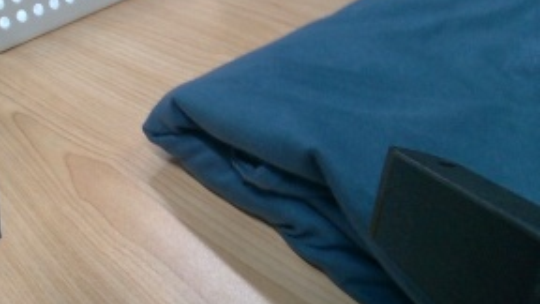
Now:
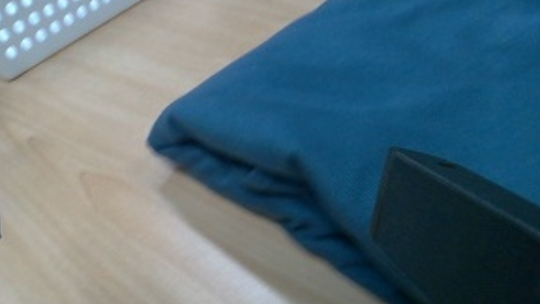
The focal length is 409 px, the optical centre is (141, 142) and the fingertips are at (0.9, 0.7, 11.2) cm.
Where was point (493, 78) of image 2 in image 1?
[520, 100]
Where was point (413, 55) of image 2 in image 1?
[435, 68]
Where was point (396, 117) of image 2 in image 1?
[419, 126]
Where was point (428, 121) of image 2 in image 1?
[453, 134]
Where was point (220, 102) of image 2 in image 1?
[230, 90]
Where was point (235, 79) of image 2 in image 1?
[246, 71]
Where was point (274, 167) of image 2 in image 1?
[286, 165]
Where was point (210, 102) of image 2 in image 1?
[219, 89]
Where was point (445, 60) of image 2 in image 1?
[470, 77]
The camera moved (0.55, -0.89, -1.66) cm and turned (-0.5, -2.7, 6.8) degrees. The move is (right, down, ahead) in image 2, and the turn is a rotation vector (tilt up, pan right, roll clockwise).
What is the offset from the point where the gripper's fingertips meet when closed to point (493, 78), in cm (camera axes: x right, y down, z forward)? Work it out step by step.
Match in image 1: (520, 100)
Lens distortion: small
With the camera's turn undone = (520, 100) rotated by (0.5, 2.7, -6.8) degrees = (550, 46)
Shift in x = 550 − 493 = 57 px
Pixels from centre = 550 − 141 = 409 px
Depth = (focal length × move right − pixels from centre × move ahead) / shift = (409 × 0.55 − 409 × (-1.66)) / 57 = (224.95 − (-678.94)) / 57 = 903.89 / 57 = 15.9 cm
Right of the camera = (x − centre x) × depth / focal length = (493 − 141) × 15.9 / 409 = 13.7 cm
Down from the camera = (y − centre y) × depth / focal length = (78 − 142) × 15.9 / 409 = -2.5 cm
From the fingertips = (right, down, depth) − fingertips = (13.7, -2.5, 15.9) − (0.9, 0.7, 11.2) = (12.8, -3.2, 4.7) cm
Between the fingers? no
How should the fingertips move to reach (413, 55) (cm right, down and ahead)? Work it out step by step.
Match in image 1: (435, 68)
Lens distortion: small
With the camera's turn undone = (435, 68) rotated by (0.5, 2.7, -6.8) degrees = (454, 25)
Shift in x = 454 − 413 = 41 px
Pixels from centre = 454 − 141 = 313 px
Depth = (focal length × move right − pixels from centre × move ahead) / shift = (409 × 0.55 − 313 × (-1.66)) / 41 = (224.95 − (-519.58)) / 41 = 744.53 / 41 = 18.2 cm
Right of the camera = (x − centre x) × depth / focal length = (413 − 141) × 18.2 / 409 = 12.1 cm
Down from the camera = (y − centre y) × depth / focal length = (55 − 142) × 18.2 / 409 = -3.9 cm
From the fingertips = (right, down, depth) − fingertips = (12.1, -3.9, 18.2) − (0.9, 0.7, 11.2) = (11.2, -4.6, 7.0) cm
Between the fingers? no
